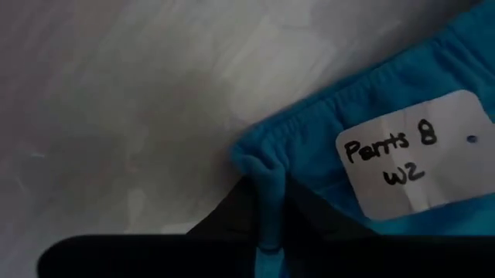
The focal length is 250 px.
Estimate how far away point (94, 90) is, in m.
0.087
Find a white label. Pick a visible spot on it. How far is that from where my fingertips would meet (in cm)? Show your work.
Where the fingertips would meet: at (272, 185), depth: about 11.0 cm
White label: at (414, 150), depth: about 9.5 cm
Forward = object depth - fingertip depth = 9.5 - 11.0 = -1.5 cm
Right of the fingertips: about 5.3 cm
Down from the fingertips: about -1.5 cm
Total distance = sqrt(forward^2 + right^2 + down^2) = sqrt((-1.5)^2 + 5.3^2 + (-1.5)^2) = 5.7 cm
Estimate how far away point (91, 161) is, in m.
0.090
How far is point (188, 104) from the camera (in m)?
0.095
